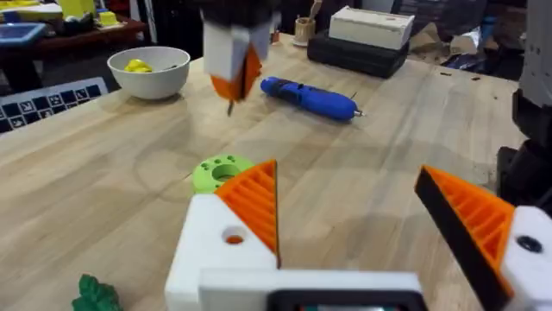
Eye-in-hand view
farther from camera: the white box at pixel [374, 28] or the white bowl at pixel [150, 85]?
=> The white box
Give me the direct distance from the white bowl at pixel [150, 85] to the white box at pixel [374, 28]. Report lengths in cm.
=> 54.5 cm
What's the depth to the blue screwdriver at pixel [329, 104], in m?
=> 0.570 m
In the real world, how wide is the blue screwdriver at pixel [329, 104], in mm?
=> 43 mm
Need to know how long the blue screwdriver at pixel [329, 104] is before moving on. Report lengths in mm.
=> 216 mm
